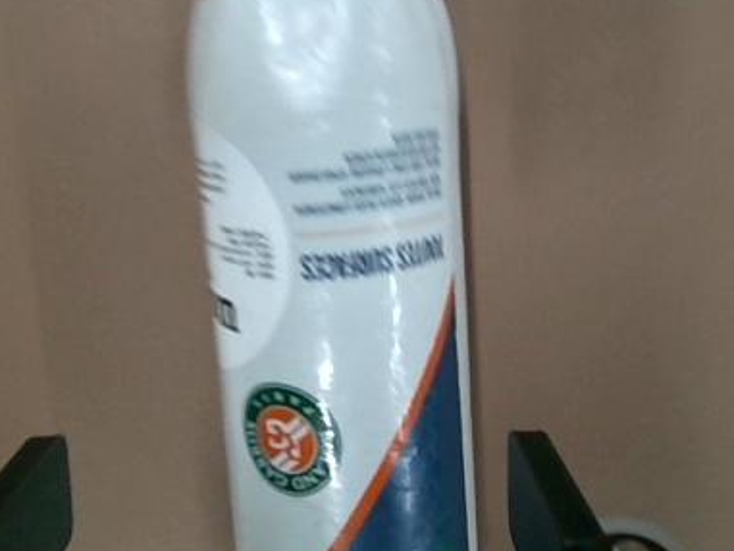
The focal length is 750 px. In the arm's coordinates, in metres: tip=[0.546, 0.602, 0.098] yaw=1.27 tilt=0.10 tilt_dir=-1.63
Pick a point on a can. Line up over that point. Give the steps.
Can: pixel (322, 70)
Spot straight below the gripper: (306, 388)
Gap right in the image: about 0.005 m
Gap up in the image: about 0.081 m
Image right, in the arm's axes = (cos(yaw), sin(yaw)) = (cos(1.27), sin(1.27)) = (0.296, 0.955)
Image up, in the arm's axes = (-sin(yaw), cos(yaw)) = (-0.955, 0.296)
Move = gap right * image right + gap up * image up = 0.005 * (0.296, 0.955) + 0.081 * (-0.955, 0.296) = (-0.076, 0.029) m
Target = tip + move = (0.546, 0.602) + (-0.076, 0.029) = (0.470, 0.631) m
Distance to move = sqrt((-0.076)^2 + 0.029^2) = 0.081 m
Already lined up (within 0.02 m)? 0.081 >= 0.02, so no
